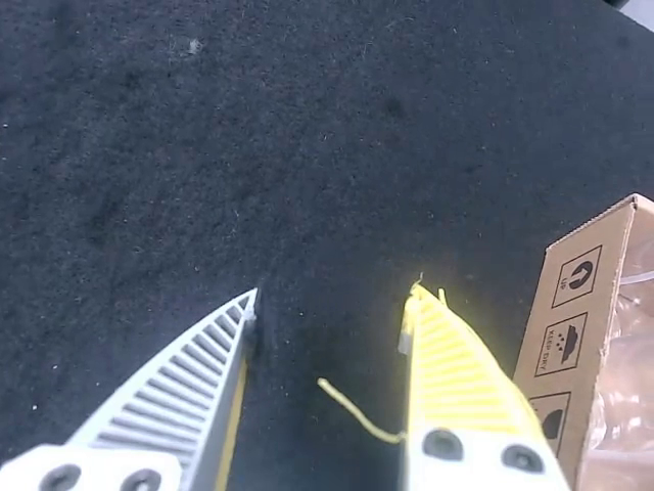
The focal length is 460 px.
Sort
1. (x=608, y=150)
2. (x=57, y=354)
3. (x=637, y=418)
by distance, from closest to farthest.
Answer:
(x=57, y=354), (x=637, y=418), (x=608, y=150)

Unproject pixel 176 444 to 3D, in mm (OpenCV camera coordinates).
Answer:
(-23, 34, 78)

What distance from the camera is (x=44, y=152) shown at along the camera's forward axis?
19.4cm

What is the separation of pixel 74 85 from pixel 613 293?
0.236 m

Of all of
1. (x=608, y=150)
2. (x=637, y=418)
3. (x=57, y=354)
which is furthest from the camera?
(x=608, y=150)

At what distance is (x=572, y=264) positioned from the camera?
0.670ft

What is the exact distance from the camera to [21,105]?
0.657 ft

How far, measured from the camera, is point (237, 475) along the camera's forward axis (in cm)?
16.2

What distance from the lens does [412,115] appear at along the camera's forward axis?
0.248m

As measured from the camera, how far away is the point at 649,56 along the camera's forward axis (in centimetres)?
33.4

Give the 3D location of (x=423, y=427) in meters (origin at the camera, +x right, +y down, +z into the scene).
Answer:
(0.019, 0.033, 0.082)

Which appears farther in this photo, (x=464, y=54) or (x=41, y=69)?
(x=464, y=54)

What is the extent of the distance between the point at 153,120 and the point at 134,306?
0.087 metres

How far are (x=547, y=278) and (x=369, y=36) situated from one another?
162 mm

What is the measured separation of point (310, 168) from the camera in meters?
0.220

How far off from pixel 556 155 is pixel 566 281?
9.1 centimetres

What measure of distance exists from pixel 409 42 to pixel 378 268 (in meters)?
0.146

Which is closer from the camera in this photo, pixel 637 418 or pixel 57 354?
pixel 57 354

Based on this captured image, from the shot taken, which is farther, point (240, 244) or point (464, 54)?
point (464, 54)

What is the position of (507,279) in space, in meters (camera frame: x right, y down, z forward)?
(0.090, 0.019, 0.218)

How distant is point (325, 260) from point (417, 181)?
0.066 meters

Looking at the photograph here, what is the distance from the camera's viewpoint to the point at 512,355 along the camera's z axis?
0.669 feet

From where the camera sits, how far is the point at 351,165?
0.741ft
